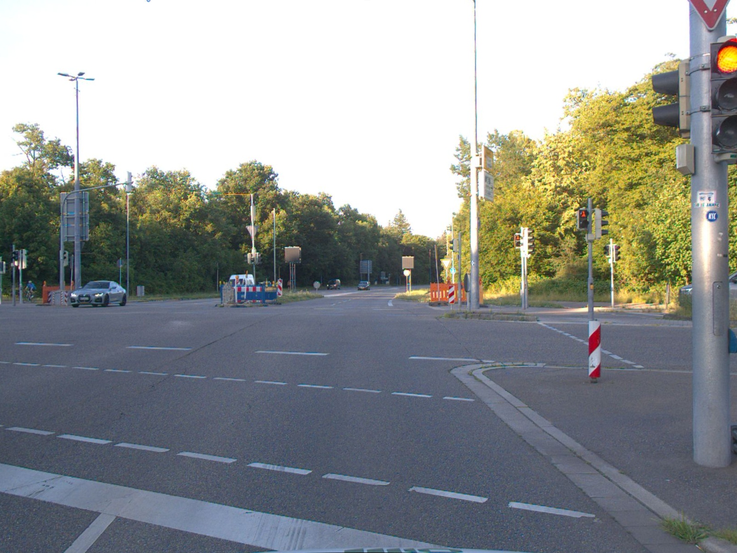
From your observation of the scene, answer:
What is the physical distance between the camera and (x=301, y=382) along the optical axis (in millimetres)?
10244

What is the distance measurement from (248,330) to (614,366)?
34.7 feet

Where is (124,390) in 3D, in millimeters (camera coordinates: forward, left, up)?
(9690, 3186, -1409)

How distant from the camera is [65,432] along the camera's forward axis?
7097mm

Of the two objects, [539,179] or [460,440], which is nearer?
[460,440]

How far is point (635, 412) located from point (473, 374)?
11.1 feet

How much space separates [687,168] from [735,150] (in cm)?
41

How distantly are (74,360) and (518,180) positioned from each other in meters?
65.9

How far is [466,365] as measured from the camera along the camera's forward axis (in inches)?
480

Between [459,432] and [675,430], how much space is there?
2060 mm

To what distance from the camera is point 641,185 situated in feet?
166

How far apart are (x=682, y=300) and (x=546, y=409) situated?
15720 millimetres

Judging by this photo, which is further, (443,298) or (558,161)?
(558,161)

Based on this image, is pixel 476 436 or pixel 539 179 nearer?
pixel 476 436

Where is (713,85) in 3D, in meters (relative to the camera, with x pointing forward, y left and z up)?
(5.85, -2.71, 1.43)

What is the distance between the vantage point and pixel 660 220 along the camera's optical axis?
43560 mm

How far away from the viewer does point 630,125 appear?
53.3 m

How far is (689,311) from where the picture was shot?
70.3 ft

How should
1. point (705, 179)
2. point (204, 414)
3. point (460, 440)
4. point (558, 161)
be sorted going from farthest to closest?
point (558, 161)
point (204, 414)
point (460, 440)
point (705, 179)

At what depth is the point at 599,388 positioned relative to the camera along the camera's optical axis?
390 inches

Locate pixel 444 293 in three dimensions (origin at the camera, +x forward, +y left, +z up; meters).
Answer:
(39.28, -4.00, -0.85)

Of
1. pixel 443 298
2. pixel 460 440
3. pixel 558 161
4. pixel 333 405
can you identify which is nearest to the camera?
pixel 460 440

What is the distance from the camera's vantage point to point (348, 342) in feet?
52.3
